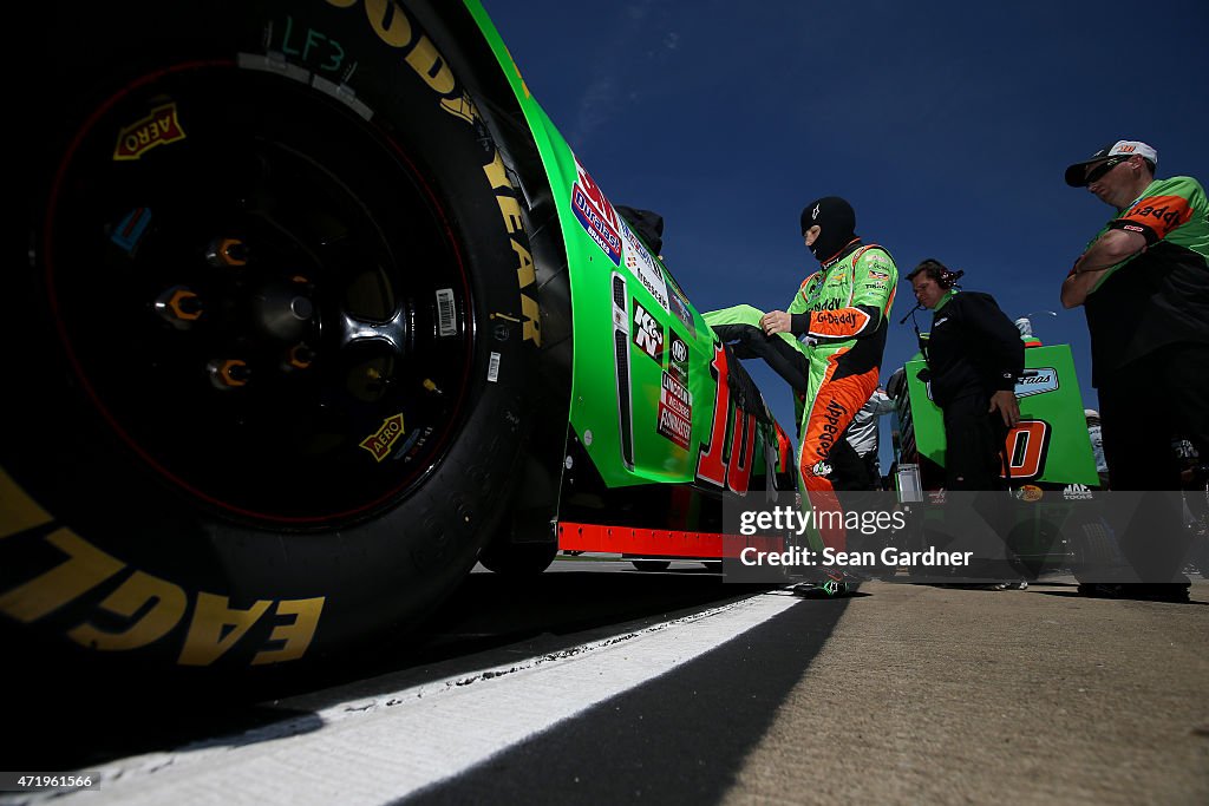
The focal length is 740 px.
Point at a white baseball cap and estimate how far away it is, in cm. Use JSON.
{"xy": [1109, 154], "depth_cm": 249.8}
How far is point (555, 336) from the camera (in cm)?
129.9
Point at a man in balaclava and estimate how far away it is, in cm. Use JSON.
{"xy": [827, 346], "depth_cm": 254.9}
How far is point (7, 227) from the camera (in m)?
0.815
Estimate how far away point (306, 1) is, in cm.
99.3
